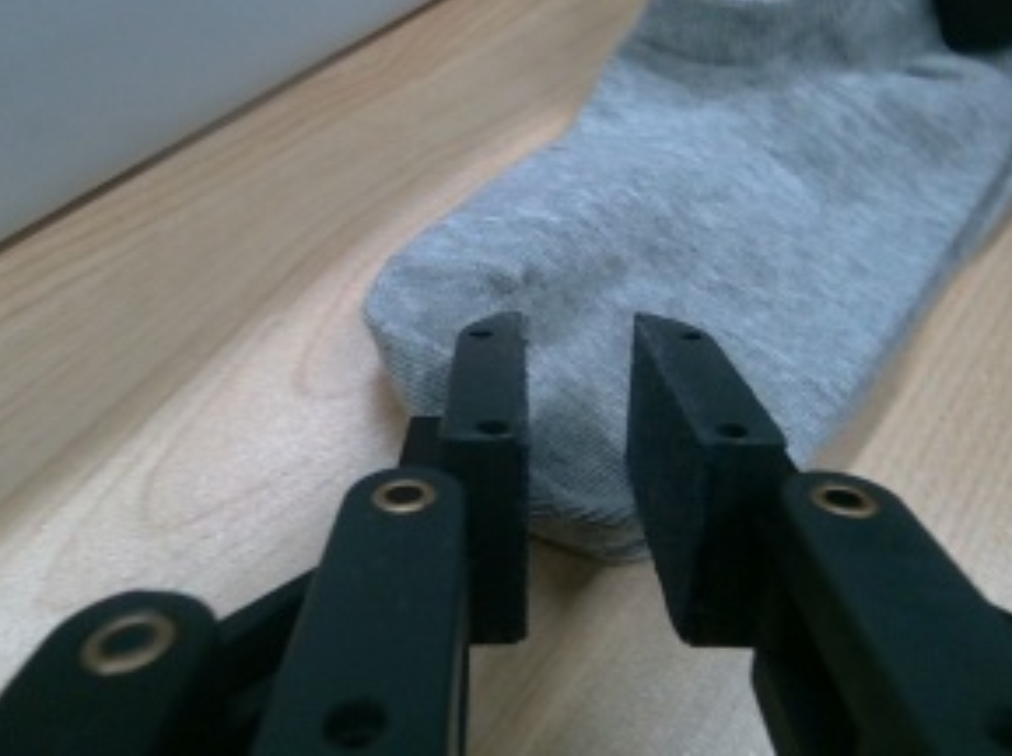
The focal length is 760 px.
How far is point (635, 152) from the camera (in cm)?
14.5
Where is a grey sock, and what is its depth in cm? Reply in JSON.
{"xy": [775, 183], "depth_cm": 14.9}
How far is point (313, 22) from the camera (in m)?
0.15
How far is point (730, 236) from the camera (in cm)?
13.6
